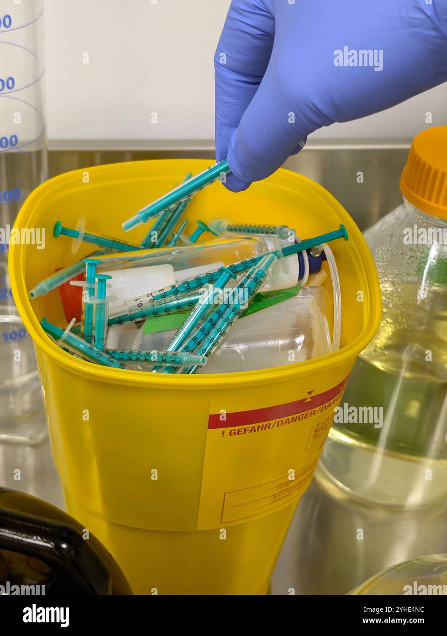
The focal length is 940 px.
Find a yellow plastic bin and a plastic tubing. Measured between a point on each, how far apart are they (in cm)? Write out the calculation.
Yellow plastic bin: pixel (187, 430), depth ≈ 43.1 cm
Plastic tubing: pixel (336, 298), depth ≈ 51.3 cm
Difference in the image plane ≈ 10.0 cm
Depth difference = 51.3 − 43.1 = 8.2 cm
Total distance = √(difference in the image plane² + depth difference²) = √(10.0² + 8.2²) = 12.9 cm
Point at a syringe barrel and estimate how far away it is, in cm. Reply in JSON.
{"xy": [177, 195], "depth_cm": 53.2}
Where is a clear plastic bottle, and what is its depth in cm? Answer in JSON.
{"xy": [265, 336], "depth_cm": 50.5}
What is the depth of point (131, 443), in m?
0.438
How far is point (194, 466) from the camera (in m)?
0.444
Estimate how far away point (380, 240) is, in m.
0.562
